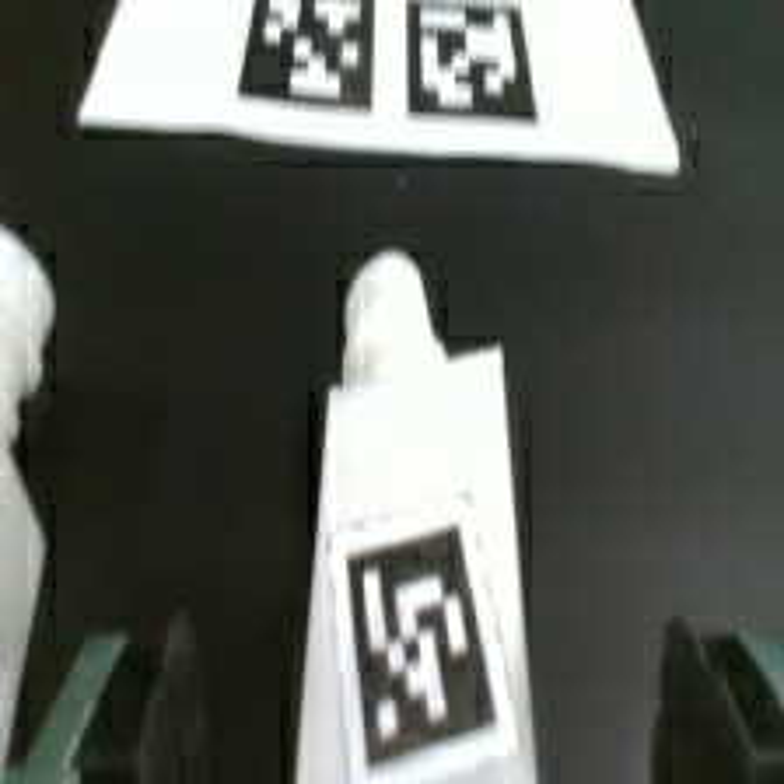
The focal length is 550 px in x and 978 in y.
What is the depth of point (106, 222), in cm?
17.2
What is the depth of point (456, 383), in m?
0.107
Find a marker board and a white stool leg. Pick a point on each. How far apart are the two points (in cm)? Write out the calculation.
Marker board: pixel (386, 71), depth ≈ 21.3 cm
White stool leg: pixel (414, 526), depth ≈ 9.5 cm
Offset across the image ≈ 8.2 cm
Depth offset = 21.3 − 9.5 = 11.8 cm
Total distance = √(offset across the image² + depth offset²) = √(8.2² + 11.8²) = 14.4 cm
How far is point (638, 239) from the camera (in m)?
0.183
